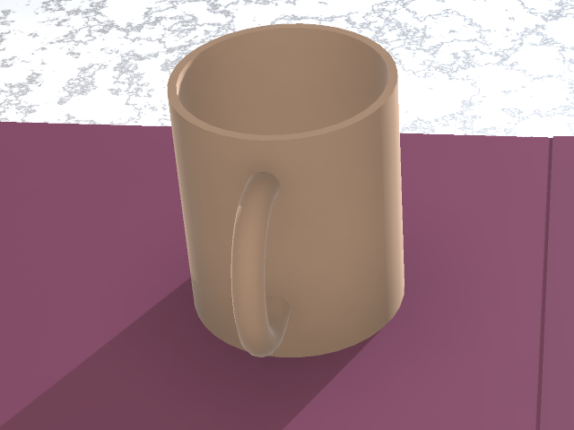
**Question:** Compute the depth of the mug at column 291, row 184 in camera coordinates.
(A) 19 inches
(B) 13 inches
(C) 9 inches
**Answer:** A

**Question:** Compute the depth of the surface at column 19, row 383 in camera coordinates.
(A) 41 inches
(B) 20 inches
**Answer:** B

**Question:** Give me the depth of the surface at column 519, row 184.
(A) 23 inches
(B) 13 inches
**Answer:** A

**Question:** camera to the surface at column 517, row 400 distance pls
(A) 42 inches
(B) 19 inches
(C) 198 inches
(D) 91 inches
**Answer:** B

